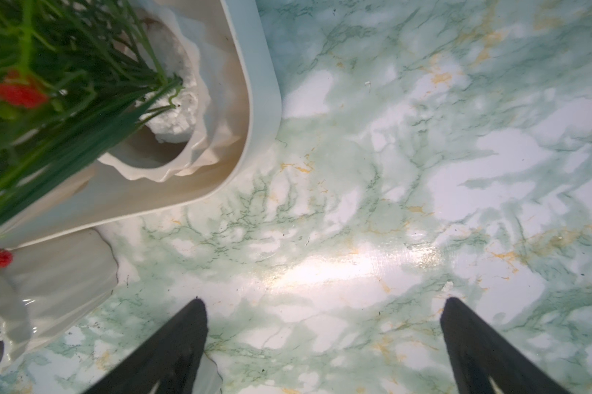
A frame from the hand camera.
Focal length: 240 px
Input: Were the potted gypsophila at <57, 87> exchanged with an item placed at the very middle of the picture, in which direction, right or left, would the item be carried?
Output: left
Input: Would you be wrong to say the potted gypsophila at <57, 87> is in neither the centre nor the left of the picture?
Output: yes
